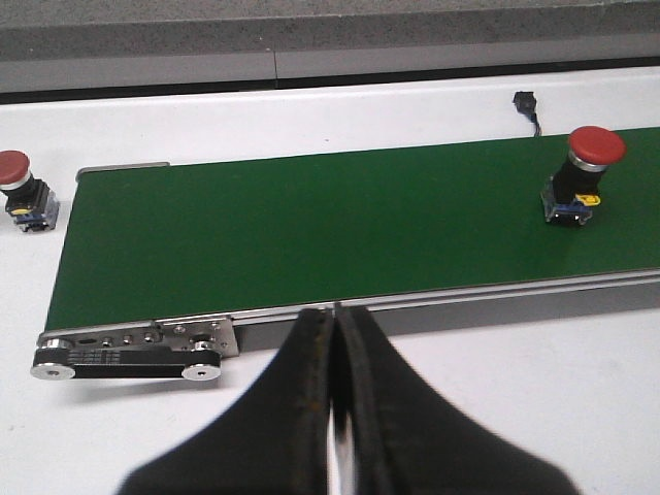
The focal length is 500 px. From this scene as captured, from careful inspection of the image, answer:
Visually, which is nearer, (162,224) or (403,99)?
(162,224)

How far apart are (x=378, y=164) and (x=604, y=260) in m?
0.194

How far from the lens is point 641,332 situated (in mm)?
431

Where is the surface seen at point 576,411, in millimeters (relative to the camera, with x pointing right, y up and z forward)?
(188, -143, 391)

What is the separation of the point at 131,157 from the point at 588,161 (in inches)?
17.08

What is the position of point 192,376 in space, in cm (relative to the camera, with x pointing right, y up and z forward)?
(-10.1, -11.1, 37.1)

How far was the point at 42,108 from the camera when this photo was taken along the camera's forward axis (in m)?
0.581

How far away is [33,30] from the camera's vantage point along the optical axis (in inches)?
20.37

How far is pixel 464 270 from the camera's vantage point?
0.383 m

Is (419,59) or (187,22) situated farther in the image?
(419,59)

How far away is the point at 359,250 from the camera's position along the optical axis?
39.4 cm

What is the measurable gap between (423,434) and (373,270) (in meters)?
0.319

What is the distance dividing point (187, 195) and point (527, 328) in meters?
0.308

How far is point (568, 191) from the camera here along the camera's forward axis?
389 millimetres

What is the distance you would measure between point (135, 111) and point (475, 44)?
40.2cm

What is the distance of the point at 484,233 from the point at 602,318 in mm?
138

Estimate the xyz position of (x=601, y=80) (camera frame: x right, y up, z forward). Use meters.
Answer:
(0.336, 0.178, 0.633)

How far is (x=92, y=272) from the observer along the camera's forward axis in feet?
1.238

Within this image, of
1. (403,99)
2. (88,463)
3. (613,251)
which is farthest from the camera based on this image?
(403,99)

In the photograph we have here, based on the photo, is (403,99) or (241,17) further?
(403,99)

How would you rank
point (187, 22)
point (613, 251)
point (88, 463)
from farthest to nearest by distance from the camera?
point (187, 22), point (613, 251), point (88, 463)

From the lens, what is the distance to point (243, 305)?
0.363 m

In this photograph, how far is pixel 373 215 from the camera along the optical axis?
1.359 feet
